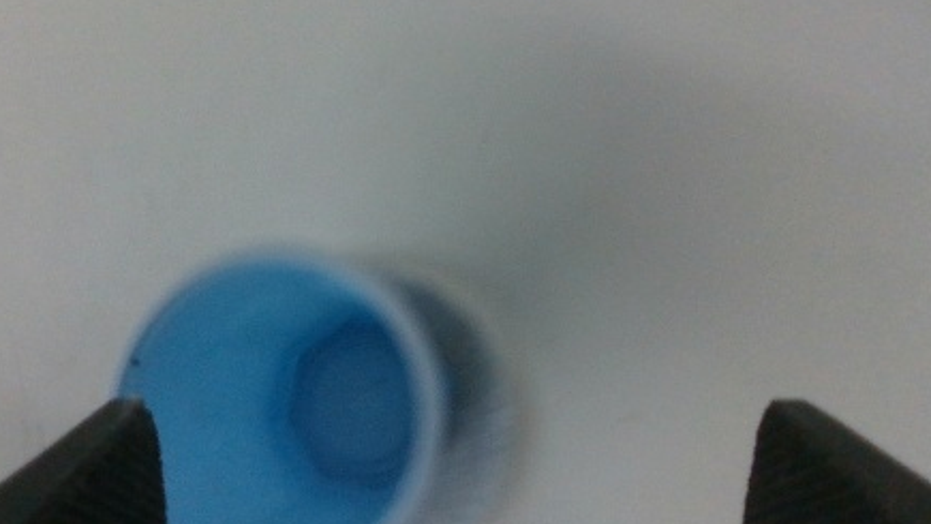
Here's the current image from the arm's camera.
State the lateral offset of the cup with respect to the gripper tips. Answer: It's 29 millimeters left.
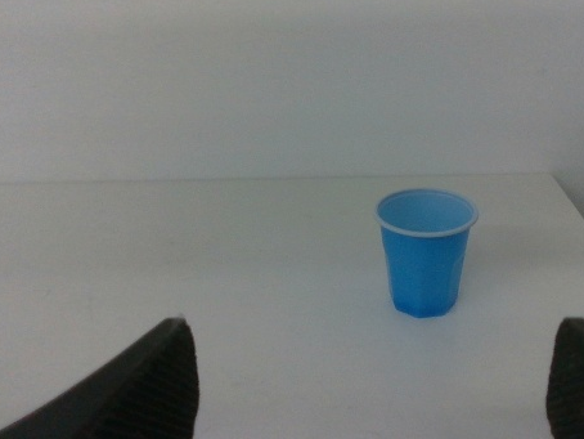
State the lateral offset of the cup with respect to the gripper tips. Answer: It's 55 millimeters right.
